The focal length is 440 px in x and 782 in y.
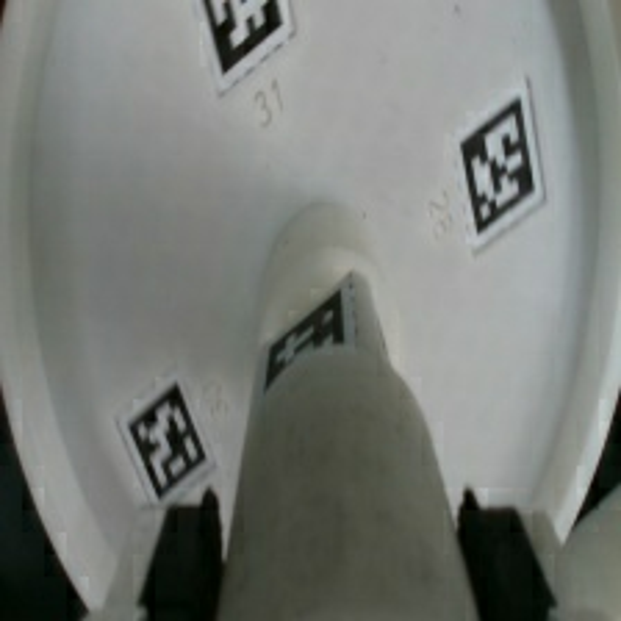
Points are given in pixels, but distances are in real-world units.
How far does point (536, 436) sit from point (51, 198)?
7.00 inches

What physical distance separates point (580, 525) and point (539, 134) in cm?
9.5

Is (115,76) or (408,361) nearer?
(115,76)

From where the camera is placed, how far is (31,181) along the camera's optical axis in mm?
132

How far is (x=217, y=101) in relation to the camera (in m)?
0.136

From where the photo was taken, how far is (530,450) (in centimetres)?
17.1

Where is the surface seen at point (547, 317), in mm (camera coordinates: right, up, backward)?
(84, -2, -160)

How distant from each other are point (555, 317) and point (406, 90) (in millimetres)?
74

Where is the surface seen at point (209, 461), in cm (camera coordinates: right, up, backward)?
(-3.9, -3.3, -16.3)

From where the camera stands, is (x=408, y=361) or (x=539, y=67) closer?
(x=539, y=67)

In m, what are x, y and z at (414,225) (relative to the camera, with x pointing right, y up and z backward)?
(0.034, 0.015, -0.149)

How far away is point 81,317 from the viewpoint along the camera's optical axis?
148 millimetres

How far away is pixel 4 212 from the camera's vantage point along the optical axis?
124 millimetres

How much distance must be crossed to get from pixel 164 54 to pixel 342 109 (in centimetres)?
5.5

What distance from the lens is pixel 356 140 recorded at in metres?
0.142

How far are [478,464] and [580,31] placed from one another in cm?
9.2

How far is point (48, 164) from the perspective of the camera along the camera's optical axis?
0.135m

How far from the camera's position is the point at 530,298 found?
158 millimetres

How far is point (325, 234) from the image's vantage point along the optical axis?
0.145 metres

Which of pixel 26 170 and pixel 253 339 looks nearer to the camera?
pixel 26 170
